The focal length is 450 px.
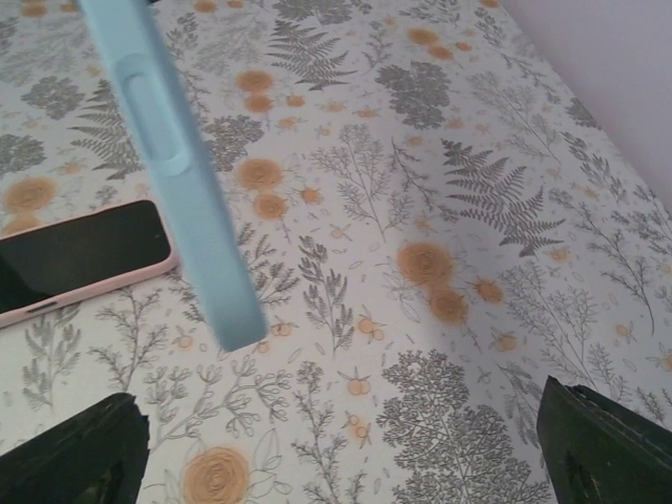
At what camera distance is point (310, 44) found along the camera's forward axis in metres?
0.555

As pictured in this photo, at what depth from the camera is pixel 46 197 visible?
0.387 meters

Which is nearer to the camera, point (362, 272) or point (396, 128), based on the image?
point (362, 272)

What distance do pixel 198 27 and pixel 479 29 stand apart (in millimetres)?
370

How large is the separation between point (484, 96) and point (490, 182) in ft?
0.467

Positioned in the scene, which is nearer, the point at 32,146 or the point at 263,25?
the point at 32,146

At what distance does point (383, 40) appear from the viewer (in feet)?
1.887

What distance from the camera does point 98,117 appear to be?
45.0 cm

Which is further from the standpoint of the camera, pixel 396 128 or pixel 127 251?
pixel 396 128

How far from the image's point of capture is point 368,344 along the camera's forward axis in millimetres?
327

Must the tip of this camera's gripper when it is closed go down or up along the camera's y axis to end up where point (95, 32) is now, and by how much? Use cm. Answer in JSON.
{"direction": "up", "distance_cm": 8.1}

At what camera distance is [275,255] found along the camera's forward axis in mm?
368

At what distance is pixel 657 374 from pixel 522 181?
204 mm

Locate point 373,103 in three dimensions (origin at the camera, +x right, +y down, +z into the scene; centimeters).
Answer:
(4.1, -16.3, 49.5)

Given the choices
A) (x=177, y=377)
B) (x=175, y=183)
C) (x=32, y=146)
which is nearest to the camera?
(x=175, y=183)

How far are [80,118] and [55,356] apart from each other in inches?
10.08

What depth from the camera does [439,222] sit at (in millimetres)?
402

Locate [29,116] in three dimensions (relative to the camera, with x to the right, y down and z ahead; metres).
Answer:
(-0.301, -0.133, 0.445)

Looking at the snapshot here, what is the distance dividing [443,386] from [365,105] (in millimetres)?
314

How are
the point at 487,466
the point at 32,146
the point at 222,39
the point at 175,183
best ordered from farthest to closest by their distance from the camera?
the point at 222,39 > the point at 32,146 > the point at 487,466 > the point at 175,183

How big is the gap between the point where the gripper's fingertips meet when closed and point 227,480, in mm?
213

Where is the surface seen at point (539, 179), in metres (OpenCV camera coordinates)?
(0.203, -0.073, 0.445)

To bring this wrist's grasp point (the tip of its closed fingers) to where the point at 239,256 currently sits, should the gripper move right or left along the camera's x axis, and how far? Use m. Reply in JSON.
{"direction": "left", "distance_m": 0.024}

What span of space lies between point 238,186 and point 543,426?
0.356 metres

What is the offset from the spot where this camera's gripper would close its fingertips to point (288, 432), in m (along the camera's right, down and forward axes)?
(-0.034, 0.081, 0.193)

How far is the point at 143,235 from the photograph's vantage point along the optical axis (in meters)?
0.356

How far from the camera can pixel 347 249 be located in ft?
1.236
